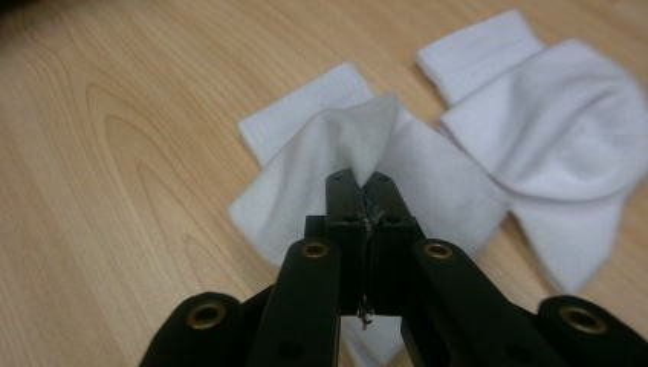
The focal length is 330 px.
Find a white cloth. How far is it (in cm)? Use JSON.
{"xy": [547, 121], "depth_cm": 14.9}
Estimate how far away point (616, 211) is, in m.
0.146
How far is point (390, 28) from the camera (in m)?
0.206
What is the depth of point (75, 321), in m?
0.146
